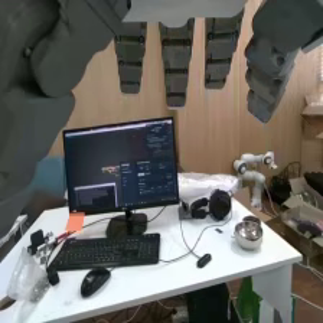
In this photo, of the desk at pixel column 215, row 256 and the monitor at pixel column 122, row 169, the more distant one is the monitor.
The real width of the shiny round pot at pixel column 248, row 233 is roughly 4.0 inches.
